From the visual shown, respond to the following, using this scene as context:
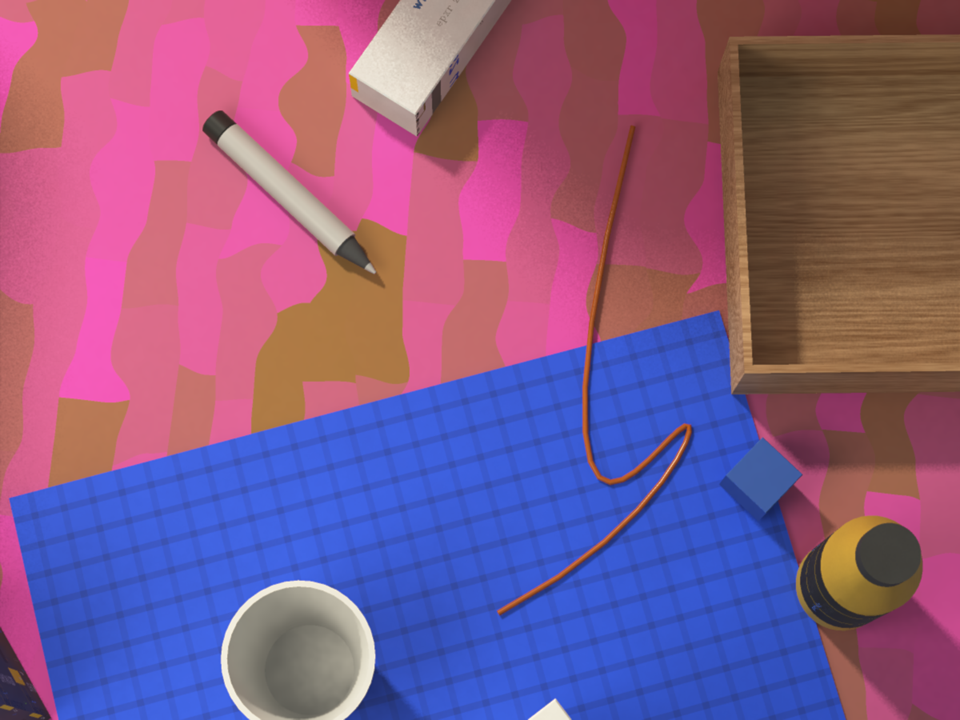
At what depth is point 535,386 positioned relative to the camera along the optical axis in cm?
114.1

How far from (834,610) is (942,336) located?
188mm

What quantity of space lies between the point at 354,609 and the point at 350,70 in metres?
0.335

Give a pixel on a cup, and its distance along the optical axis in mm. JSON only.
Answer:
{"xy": [298, 654], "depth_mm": 1101}

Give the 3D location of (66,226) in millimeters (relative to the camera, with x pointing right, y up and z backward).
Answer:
(-237, 77, -1161)

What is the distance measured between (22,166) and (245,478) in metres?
0.227

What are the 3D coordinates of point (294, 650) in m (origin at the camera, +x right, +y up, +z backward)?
(-0.101, -0.158, -1.102)

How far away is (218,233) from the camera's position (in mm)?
1161

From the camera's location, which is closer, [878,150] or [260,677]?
[260,677]

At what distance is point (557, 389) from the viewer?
1.140 metres

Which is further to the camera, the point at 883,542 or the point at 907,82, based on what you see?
the point at 907,82

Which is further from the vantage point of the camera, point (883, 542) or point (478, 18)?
point (478, 18)

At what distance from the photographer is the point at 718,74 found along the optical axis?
3.879 feet

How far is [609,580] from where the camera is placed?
1.116 m

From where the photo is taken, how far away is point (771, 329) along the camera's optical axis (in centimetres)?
114.6

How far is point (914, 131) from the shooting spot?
3.852ft

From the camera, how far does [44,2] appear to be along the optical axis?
1192mm

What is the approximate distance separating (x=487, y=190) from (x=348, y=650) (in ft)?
0.904
